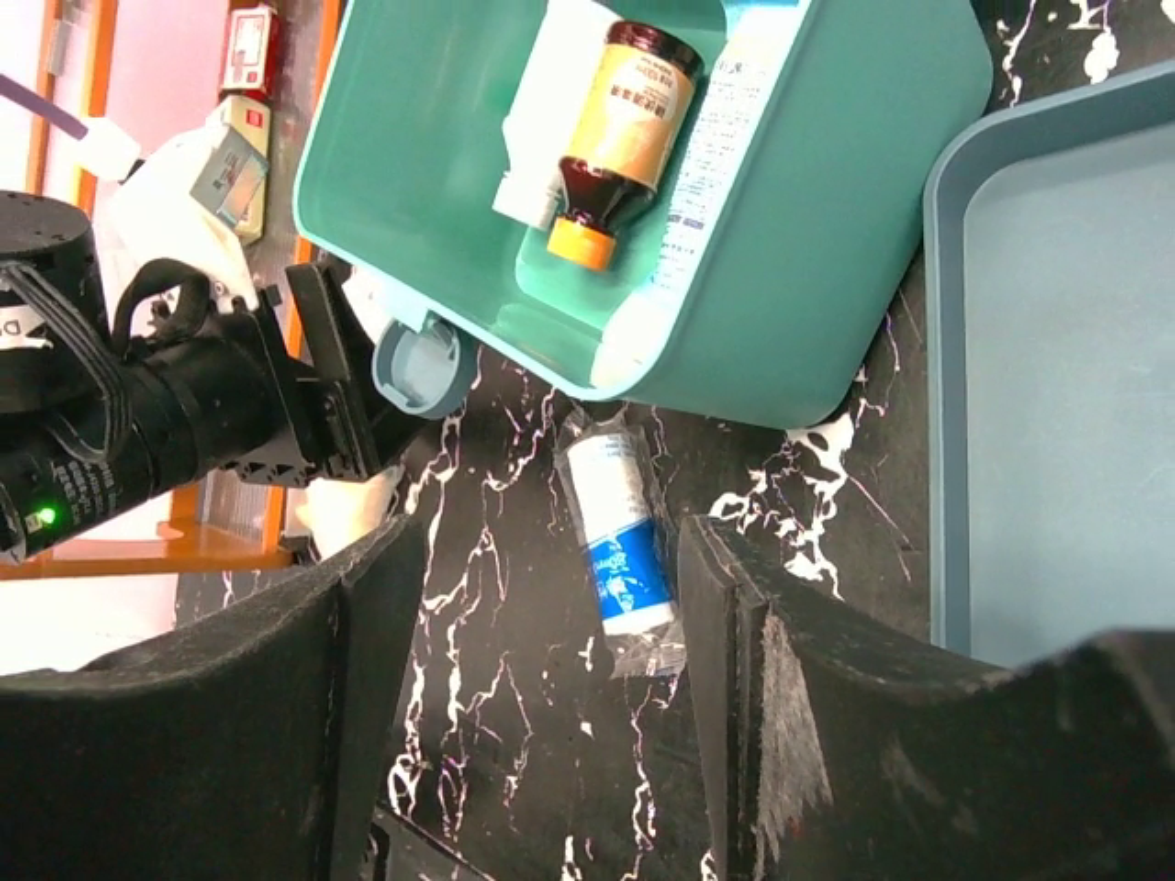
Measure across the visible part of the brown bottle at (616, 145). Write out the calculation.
Physical size ~ 4.0 cm
Opposite edges: (575, 130), (665, 164)
Size in pixels = sqrt((665 - 575)**2 + (164 - 130)**2) = 96 px
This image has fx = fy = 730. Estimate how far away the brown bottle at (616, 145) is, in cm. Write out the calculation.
Distance from the camera = focal length * physical size / size in pixels = 730 * 4.0 / 96 = 30.4 cm
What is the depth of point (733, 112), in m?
0.272
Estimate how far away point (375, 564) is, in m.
0.111
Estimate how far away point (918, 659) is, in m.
0.072
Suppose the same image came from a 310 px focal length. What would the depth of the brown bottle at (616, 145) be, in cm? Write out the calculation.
Distance from the camera = focal length * physical size / size in pixels = 310 * 4.0 / 96 = 12.9 cm
